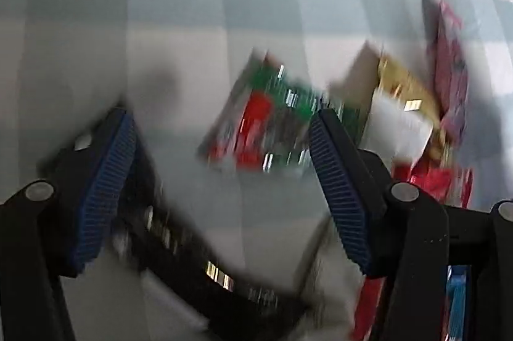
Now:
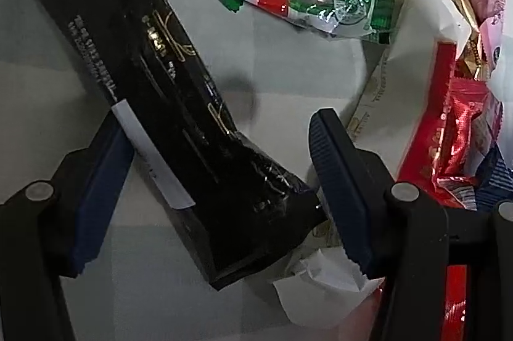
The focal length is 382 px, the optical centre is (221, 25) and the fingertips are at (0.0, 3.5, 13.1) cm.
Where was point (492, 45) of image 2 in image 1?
[457, 127]
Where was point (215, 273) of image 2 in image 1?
out of view
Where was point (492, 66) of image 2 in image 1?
[459, 143]
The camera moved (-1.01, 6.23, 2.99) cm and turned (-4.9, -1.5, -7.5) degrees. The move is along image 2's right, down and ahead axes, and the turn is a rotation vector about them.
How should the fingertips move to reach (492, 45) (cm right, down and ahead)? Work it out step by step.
Match in image 1: (457, 127)
Lens distortion: too large to triangulate
Depth ≈ 20.0 cm
Right of the camera ≈ 17.4 cm
Down from the camera ≈ 1.3 cm
From the fingertips = (right, down, depth) − fingertips = (17.4, 1.3, 20.0) − (0.0, 3.5, 13.1) = (17.4, -2.2, 6.9) cm
Is that point where the fingertips would close? no
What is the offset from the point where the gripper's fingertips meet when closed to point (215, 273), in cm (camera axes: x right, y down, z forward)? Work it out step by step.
Match in image 1: out of view, so can't triangulate
Depth ≈ 12.1 cm
Right of the camera ≈ -0.2 cm
Down from the camera ≈ 9.3 cm
From the fingertips = (right, down, depth) − fingertips = (-0.2, 9.3, 12.1) − (0.0, 3.5, 13.1) = (-0.2, 5.8, -1.0) cm
Is that point where the fingertips would close? no
